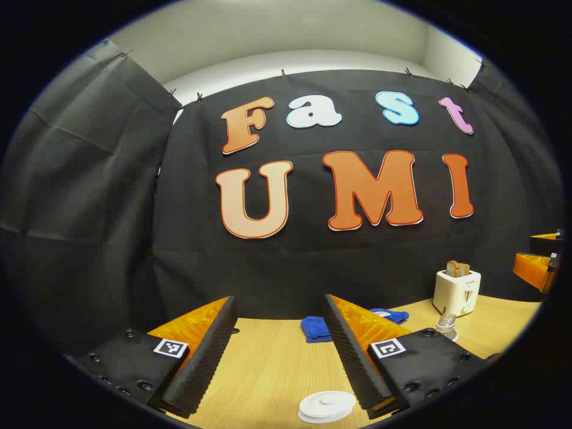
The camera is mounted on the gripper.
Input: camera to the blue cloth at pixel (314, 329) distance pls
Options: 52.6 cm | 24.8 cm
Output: 52.6 cm
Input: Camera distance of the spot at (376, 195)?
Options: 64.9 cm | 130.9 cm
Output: 64.9 cm
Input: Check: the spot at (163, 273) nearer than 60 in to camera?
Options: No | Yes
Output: Yes
